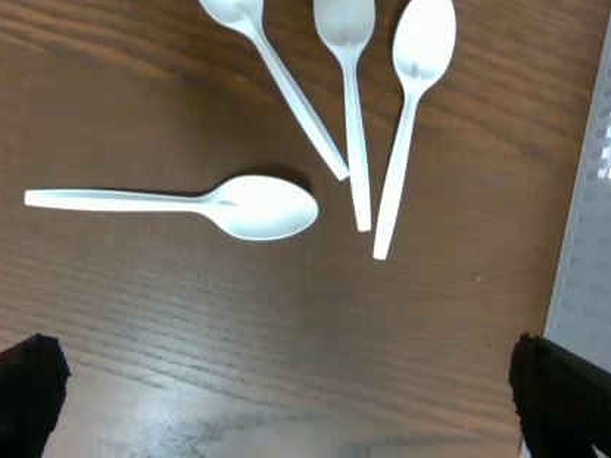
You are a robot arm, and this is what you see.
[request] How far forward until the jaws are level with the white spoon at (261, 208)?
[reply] 17.8 cm
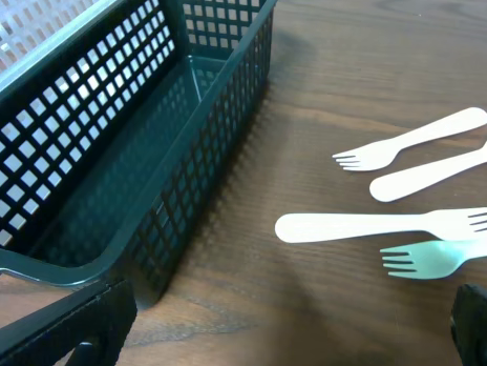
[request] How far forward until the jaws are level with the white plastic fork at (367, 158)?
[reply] 19.6 cm
